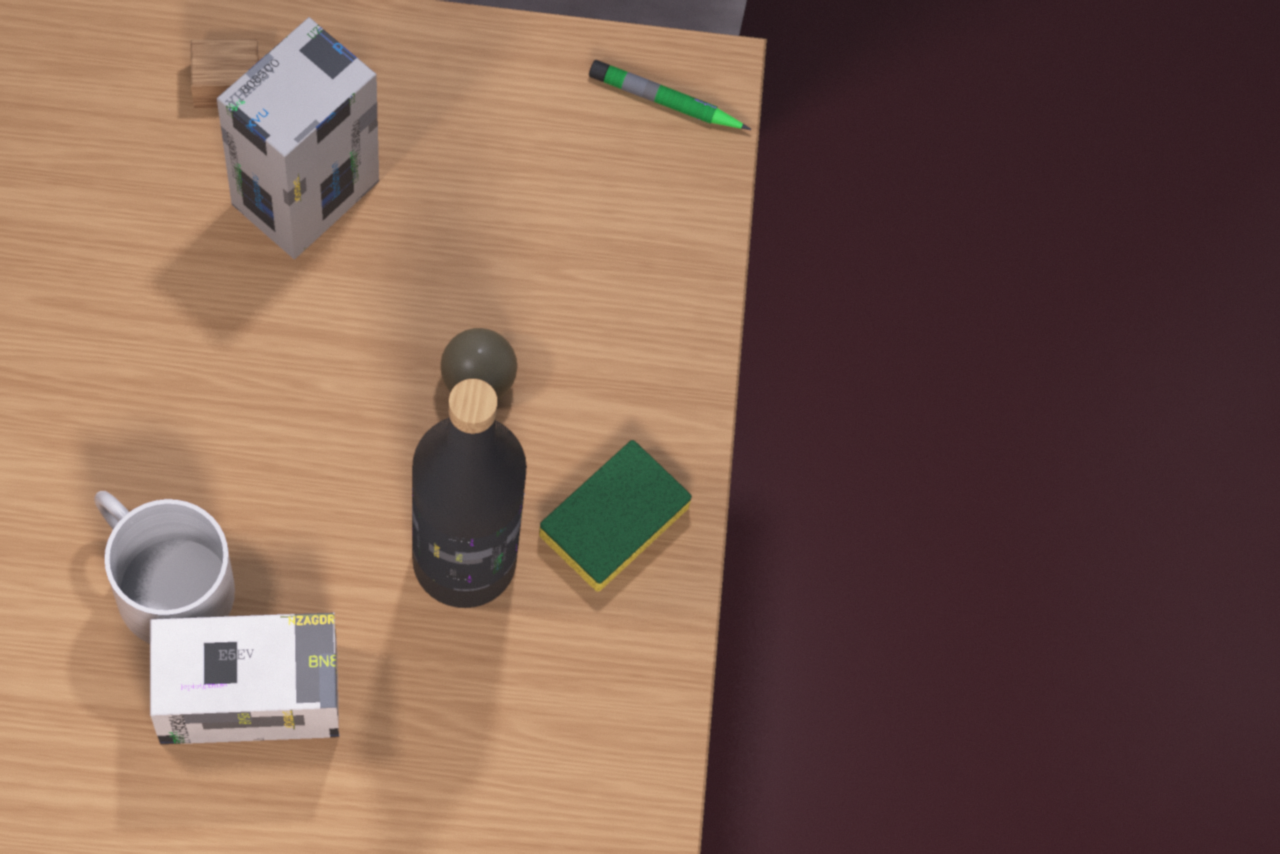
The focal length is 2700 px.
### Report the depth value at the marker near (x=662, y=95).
2.10 m, roughly.

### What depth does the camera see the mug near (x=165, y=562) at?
The mug near (x=165, y=562) sits about 1.94 m away.

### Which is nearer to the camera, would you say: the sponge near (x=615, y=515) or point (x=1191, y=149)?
The closer one is the sponge near (x=615, y=515).

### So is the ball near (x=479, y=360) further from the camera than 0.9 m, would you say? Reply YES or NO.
YES.

